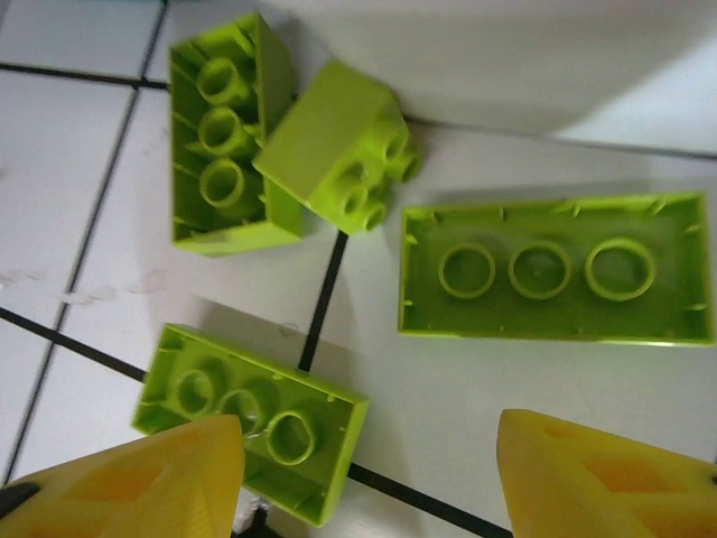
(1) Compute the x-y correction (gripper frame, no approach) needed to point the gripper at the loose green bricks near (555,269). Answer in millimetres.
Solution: 43 mm to the right; 28 mm up.
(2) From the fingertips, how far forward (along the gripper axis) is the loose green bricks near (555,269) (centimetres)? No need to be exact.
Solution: Approximately 2 cm.
